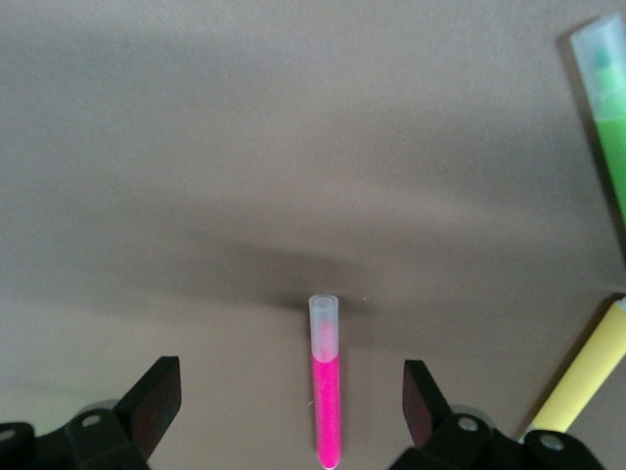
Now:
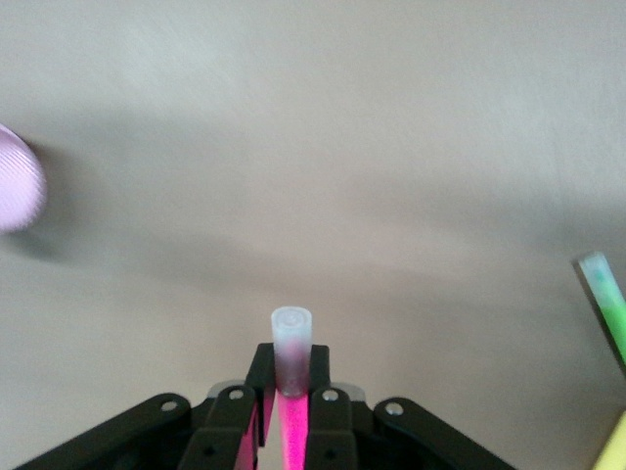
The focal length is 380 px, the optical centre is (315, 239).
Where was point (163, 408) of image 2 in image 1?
on the gripper
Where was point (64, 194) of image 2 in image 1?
out of view
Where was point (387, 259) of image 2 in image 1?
[229, 44]
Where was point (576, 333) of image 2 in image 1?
[551, 173]
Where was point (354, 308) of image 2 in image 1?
[190, 141]
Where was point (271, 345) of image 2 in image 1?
on the gripper
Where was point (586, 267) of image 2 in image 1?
[582, 42]
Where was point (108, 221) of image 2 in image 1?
out of view
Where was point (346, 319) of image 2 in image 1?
[181, 161]
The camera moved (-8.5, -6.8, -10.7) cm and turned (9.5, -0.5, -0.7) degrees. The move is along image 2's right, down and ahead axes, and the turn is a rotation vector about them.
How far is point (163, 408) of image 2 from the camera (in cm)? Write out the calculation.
Match in image 1: it moves with the camera, so can't triangulate
Estimated depth ≈ 10.8 cm
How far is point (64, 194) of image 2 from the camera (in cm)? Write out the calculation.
Match in image 1: out of view, so can't triangulate
Estimated depth ≈ 28.5 cm
